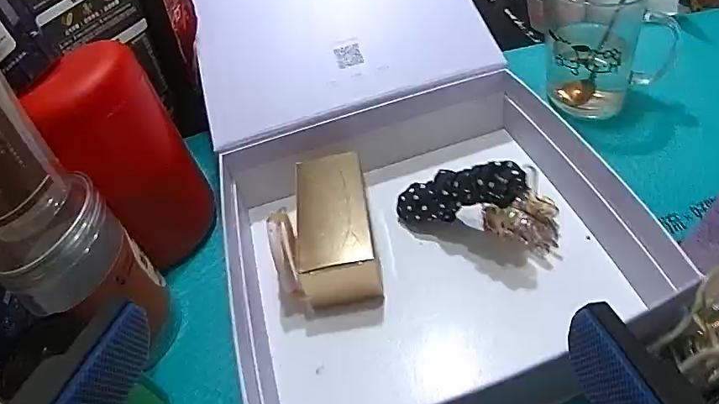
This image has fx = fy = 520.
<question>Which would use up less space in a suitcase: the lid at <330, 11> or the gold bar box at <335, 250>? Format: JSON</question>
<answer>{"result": "the gold bar box"}</answer>
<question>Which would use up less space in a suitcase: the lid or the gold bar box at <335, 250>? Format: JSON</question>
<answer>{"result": "the gold bar box"}</answer>
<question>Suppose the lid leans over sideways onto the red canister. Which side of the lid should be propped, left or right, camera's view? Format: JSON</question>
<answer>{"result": "left"}</answer>
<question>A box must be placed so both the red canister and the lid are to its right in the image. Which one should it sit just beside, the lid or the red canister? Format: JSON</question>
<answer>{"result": "the red canister"}</answer>
